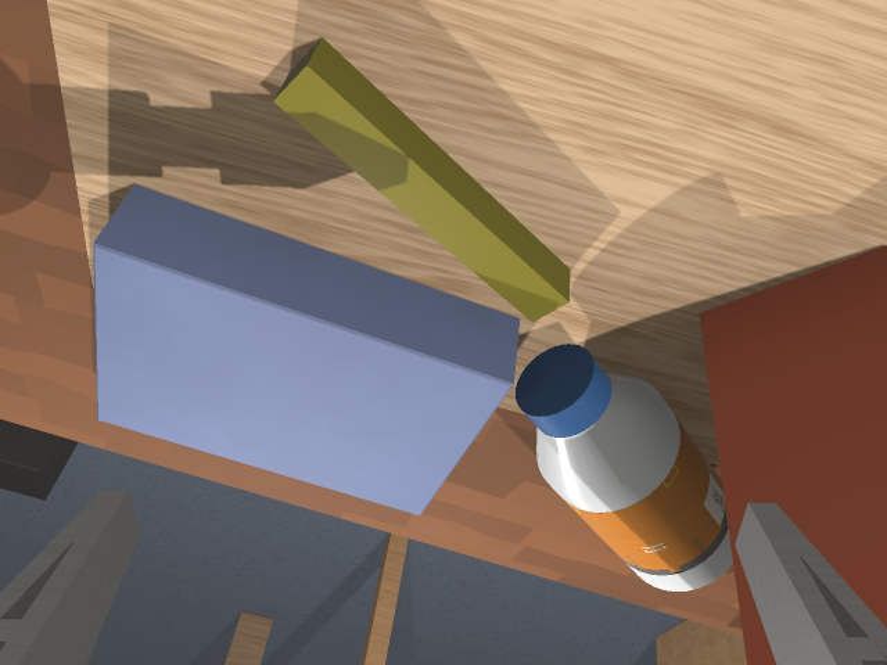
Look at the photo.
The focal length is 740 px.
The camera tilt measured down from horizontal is 42 degrees.
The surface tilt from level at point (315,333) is 0 degrees.
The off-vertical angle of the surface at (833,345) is 0 degrees.
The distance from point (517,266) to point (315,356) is 7.5 cm.
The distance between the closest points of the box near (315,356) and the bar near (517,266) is 1.5 cm.
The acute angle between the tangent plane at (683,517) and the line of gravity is 50 degrees.
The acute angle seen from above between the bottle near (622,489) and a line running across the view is 55 degrees.
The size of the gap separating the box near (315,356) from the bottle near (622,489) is 0.4 cm.
